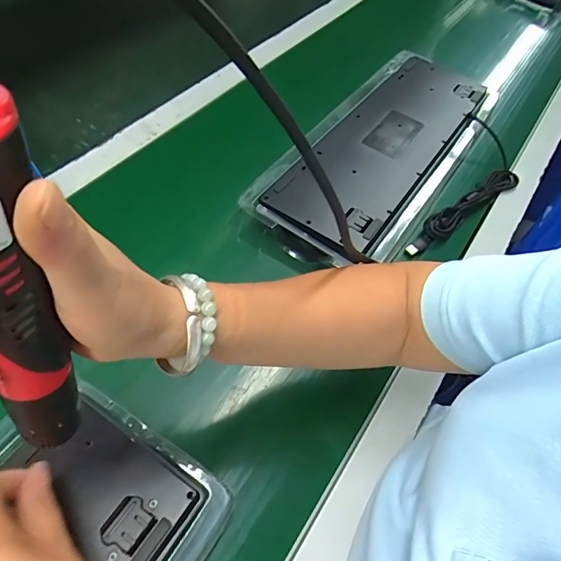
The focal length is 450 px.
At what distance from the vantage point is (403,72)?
691 millimetres

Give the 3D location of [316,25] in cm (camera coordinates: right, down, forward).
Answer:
(7.8, -54.8, 96.9)

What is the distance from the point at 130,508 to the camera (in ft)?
1.04

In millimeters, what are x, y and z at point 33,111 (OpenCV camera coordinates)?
(-297, -203, 543)

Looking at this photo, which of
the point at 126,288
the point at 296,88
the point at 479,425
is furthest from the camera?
the point at 296,88

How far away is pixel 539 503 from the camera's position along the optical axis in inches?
8.77

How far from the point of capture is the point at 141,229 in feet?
1.96

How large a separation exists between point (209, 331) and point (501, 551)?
0.18 m

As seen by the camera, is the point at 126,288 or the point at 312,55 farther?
the point at 312,55

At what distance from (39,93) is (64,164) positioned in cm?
10.3

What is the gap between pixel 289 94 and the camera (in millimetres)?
1092

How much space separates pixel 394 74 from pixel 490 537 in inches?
25.51

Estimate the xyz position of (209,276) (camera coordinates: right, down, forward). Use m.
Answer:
(-0.092, -0.005, 0.591)

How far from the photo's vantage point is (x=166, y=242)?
2.003ft

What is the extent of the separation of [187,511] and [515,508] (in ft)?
0.70

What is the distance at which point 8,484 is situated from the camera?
0.27 metres

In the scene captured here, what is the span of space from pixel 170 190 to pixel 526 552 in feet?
1.63

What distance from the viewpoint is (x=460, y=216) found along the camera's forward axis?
0.58 metres

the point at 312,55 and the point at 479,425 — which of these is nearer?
the point at 479,425

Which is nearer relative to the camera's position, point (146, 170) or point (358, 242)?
point (358, 242)

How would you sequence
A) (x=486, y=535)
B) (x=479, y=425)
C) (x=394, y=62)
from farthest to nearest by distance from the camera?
(x=394, y=62)
(x=479, y=425)
(x=486, y=535)

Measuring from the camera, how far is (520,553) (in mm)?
219

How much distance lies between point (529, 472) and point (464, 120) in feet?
1.79
